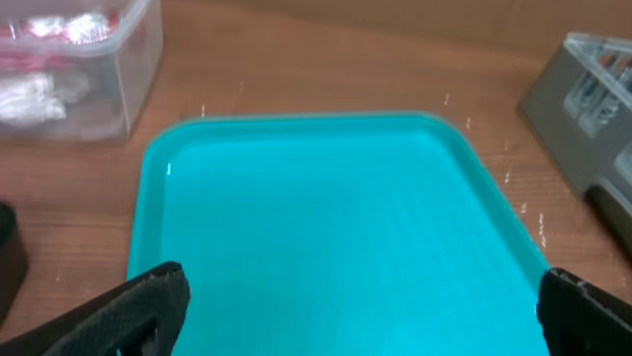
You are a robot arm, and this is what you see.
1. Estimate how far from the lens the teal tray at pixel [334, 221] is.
0.305 m
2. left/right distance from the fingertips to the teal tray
left 0.025 m
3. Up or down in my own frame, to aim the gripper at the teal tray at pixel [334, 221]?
down
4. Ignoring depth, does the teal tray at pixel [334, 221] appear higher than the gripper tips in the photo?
yes
